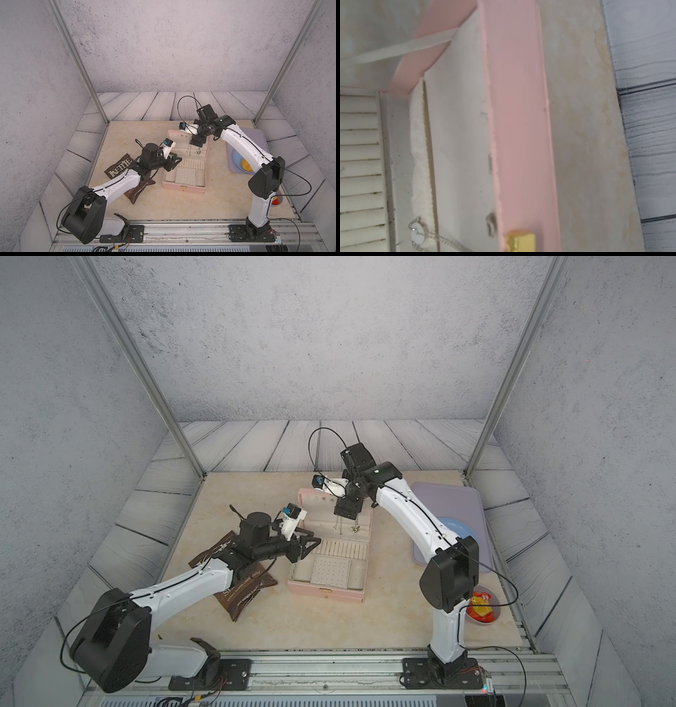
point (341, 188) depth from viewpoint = 0.189m
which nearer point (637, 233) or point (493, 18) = point (493, 18)
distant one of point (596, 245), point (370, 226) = point (596, 245)
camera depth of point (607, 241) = 0.289m
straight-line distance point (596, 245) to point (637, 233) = 0.072m
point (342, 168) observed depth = 0.192m
